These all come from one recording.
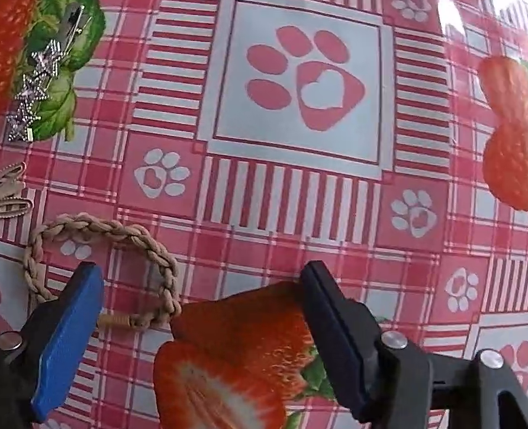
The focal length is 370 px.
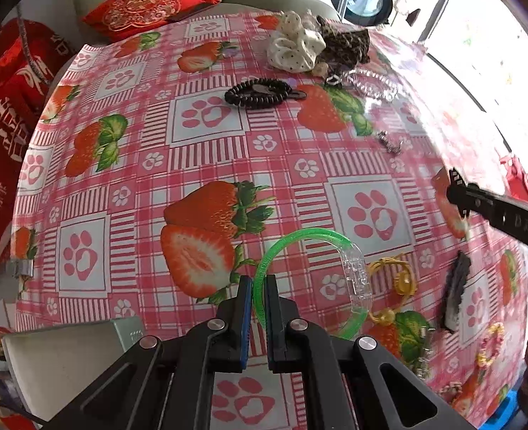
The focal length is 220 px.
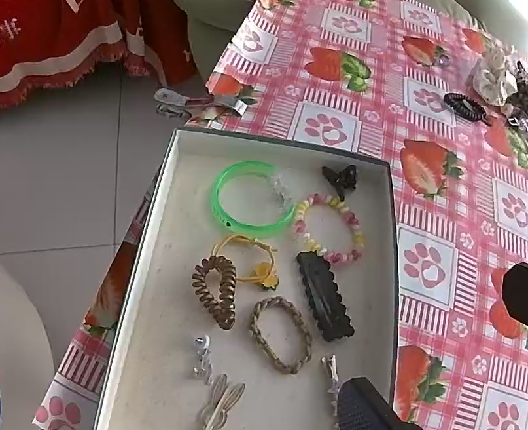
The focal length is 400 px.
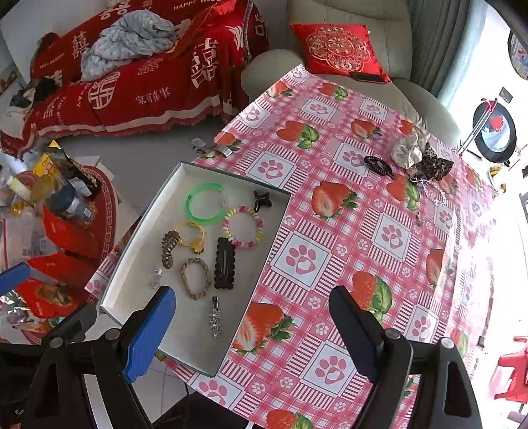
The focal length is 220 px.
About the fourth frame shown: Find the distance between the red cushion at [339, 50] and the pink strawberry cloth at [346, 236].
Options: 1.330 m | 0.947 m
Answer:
0.947 m
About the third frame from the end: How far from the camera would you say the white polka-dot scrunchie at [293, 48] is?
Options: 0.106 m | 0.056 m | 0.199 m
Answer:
0.199 m
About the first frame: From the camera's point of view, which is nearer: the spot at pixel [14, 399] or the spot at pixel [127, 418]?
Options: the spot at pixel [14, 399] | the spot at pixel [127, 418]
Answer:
the spot at pixel [14, 399]
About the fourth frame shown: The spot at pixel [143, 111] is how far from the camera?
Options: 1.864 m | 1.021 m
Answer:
1.021 m
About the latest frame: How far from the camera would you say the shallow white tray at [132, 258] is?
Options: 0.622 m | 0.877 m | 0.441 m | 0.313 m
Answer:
0.313 m
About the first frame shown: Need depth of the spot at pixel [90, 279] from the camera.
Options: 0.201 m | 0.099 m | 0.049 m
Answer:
0.099 m
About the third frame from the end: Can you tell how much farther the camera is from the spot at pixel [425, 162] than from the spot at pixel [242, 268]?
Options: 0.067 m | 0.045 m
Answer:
0.045 m
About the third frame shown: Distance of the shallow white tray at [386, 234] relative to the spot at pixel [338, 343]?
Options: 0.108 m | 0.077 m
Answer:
0.108 m
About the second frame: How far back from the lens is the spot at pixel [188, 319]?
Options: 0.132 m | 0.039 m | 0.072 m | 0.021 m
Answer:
0.132 m
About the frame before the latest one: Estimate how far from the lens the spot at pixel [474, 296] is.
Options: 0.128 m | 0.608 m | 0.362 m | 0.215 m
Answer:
0.362 m
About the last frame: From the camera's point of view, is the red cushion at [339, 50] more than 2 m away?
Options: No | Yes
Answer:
No
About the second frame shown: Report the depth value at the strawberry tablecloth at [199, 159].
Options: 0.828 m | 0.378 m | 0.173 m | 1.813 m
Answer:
0.173 m
